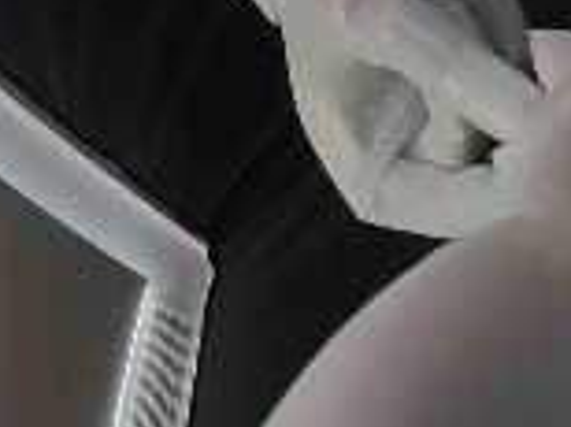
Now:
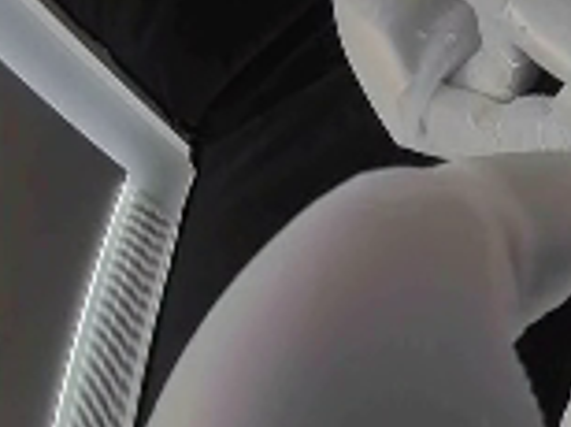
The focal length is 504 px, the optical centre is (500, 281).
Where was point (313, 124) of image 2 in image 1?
[317, 210]
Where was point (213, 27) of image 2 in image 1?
[216, 128]
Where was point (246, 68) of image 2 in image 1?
[253, 162]
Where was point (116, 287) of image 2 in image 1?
[146, 394]
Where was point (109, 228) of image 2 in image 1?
[134, 335]
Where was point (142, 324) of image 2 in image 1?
[174, 426]
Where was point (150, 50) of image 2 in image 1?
[157, 158]
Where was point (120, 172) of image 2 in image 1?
[140, 280]
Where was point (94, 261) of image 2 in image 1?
[122, 371]
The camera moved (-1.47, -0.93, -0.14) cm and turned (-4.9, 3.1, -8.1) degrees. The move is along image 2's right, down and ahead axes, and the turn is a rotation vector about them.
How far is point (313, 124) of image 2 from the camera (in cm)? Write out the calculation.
In image 1: (317, 210)
Lens distortion: too large to triangulate
Depth ≈ 112.4 cm
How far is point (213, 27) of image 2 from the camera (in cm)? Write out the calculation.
In image 1: (216, 128)
Lens distortion: too large to triangulate
Depth ≈ 118.9 cm
